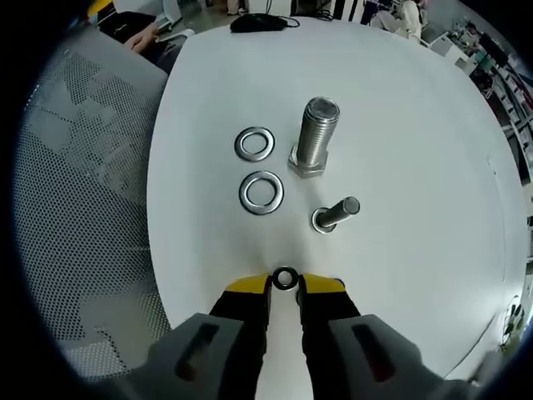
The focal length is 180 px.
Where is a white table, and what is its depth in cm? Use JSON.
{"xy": [400, 125], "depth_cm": 16.0}
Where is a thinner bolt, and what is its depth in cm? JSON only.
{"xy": [333, 215], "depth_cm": 9.4}
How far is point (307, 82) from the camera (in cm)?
17.4
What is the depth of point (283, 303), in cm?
11.9
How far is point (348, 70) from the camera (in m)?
0.18
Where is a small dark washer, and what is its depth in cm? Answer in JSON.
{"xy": [284, 277], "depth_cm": 12.4}
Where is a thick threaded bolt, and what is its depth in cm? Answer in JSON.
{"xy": [318, 133], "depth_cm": 9.2}
